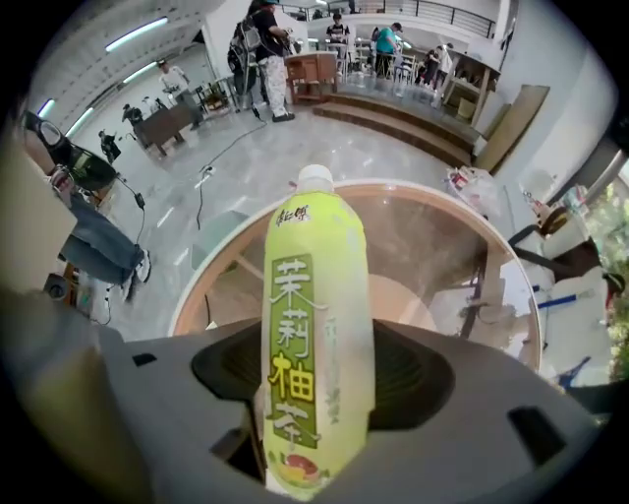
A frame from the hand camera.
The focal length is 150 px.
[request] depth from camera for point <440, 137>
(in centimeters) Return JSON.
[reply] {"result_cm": 102.9}
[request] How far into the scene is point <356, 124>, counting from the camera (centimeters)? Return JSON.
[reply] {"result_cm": 127.8}
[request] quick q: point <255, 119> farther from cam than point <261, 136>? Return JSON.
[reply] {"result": true}
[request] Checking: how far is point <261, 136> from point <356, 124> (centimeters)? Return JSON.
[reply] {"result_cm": 99.9}
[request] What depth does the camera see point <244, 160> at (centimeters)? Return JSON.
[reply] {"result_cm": 106.4}
